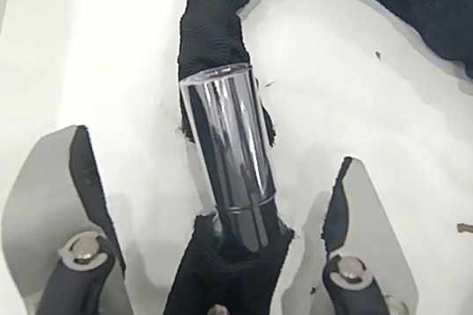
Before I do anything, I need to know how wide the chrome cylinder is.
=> 1.8 centimeters
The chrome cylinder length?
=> 5.0 centimeters
